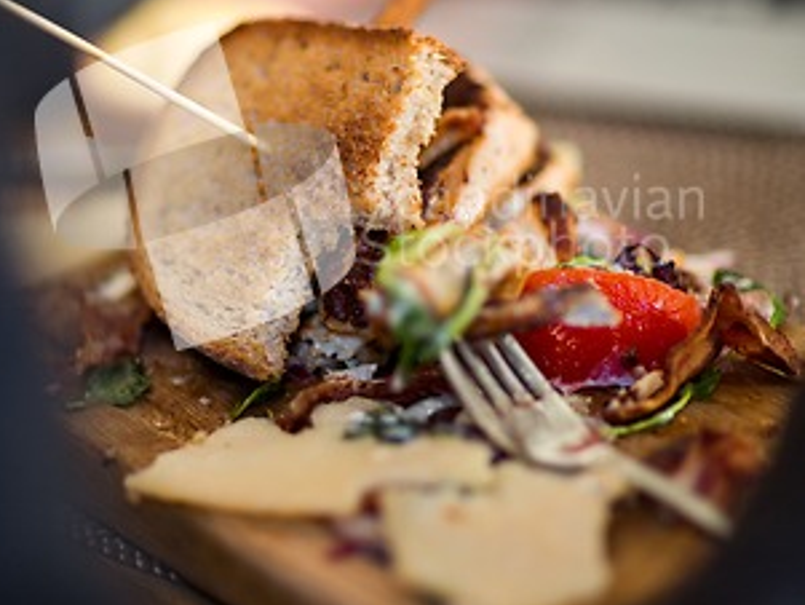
straight-line distance the wooden skewer at (121, 68) to the metal fork at (554, 426): 5.8 inches.
object width the red tomato piece at (619, 341): 1.2 inches.
width across the half eaten sandwich at (383, 180): 3.8 inches.
